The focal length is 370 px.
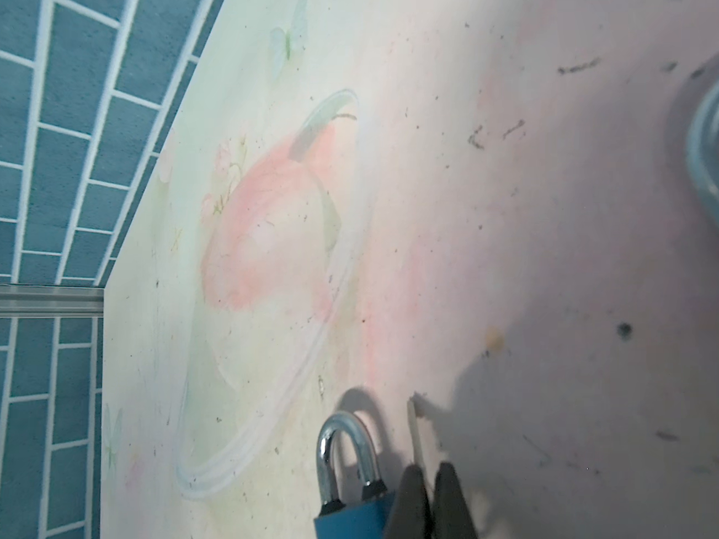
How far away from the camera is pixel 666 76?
0.225ft

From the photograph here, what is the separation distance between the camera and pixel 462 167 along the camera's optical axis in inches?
4.33

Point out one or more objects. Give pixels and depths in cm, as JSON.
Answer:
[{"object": "key", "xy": [416, 436], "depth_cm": 11.6}]

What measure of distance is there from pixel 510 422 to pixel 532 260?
0.040 metres

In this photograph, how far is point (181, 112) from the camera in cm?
36.9

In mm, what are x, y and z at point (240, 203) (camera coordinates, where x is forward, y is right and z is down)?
(245, -70, -38)

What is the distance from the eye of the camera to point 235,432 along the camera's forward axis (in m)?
0.222

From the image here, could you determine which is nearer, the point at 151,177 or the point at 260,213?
the point at 260,213

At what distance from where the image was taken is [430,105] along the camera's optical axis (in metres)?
0.123

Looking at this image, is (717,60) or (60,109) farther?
(60,109)

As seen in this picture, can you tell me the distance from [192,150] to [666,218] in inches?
13.32

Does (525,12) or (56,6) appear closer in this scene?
(525,12)

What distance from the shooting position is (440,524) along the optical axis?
0.072 meters

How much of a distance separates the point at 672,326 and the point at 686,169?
0.098 feet

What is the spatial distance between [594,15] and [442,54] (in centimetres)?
4.9

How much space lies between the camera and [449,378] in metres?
0.107

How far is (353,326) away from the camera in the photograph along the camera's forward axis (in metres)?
0.145

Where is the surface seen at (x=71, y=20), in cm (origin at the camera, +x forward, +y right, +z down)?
(31.6, -20.4, -17.0)
